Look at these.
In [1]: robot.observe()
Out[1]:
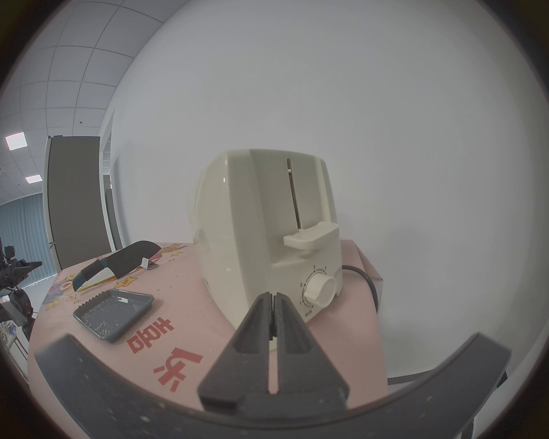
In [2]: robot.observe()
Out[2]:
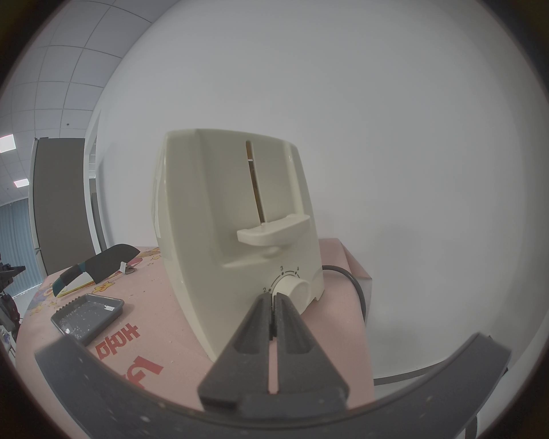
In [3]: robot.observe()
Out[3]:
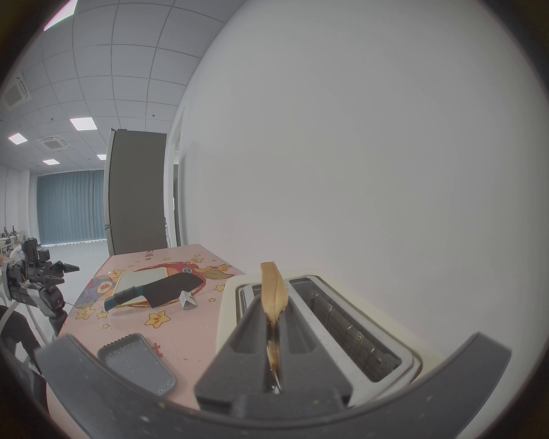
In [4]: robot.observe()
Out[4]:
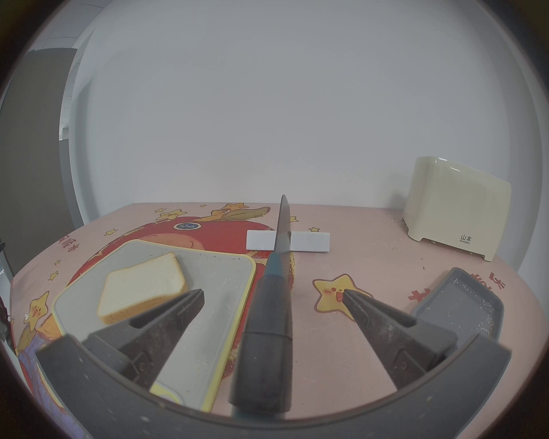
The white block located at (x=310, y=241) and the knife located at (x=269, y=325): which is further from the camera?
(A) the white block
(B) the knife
A
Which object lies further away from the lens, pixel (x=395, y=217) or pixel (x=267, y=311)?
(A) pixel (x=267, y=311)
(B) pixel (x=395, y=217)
B
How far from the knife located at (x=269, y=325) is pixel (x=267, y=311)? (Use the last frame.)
7mm
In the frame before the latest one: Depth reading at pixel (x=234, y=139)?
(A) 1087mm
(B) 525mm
B
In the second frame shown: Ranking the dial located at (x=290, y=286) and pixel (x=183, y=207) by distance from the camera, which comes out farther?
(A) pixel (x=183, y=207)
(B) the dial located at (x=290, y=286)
B
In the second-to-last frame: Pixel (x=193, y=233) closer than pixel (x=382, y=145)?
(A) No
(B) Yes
A
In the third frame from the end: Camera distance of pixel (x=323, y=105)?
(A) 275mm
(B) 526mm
A
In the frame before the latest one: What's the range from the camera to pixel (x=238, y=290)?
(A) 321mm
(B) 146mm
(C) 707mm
B
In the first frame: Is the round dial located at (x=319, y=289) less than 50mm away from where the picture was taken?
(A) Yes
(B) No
B
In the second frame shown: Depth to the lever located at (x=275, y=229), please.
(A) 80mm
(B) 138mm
A
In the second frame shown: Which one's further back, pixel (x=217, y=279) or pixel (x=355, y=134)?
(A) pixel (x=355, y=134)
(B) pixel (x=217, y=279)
A
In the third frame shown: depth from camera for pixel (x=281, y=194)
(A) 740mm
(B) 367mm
B
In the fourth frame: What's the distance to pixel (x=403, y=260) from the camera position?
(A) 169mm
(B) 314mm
A
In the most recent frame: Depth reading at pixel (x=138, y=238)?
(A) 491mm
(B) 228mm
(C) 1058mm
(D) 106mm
B
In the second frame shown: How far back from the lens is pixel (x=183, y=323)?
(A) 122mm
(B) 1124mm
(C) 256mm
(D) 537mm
A
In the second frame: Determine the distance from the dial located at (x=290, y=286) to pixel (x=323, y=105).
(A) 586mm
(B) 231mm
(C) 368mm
C
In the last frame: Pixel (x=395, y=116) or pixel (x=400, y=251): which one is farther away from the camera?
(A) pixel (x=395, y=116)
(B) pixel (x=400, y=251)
A
